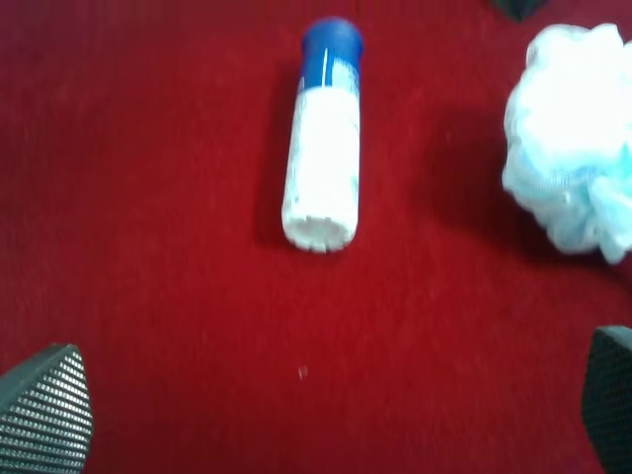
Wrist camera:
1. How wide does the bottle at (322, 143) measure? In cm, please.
Best guess: 4.8cm.
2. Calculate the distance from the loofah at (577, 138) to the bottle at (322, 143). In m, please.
It's about 0.155m.
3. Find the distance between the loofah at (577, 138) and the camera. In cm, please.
It's 35.2cm away.
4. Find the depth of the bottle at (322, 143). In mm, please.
Roughly 399mm from the viewpoint.
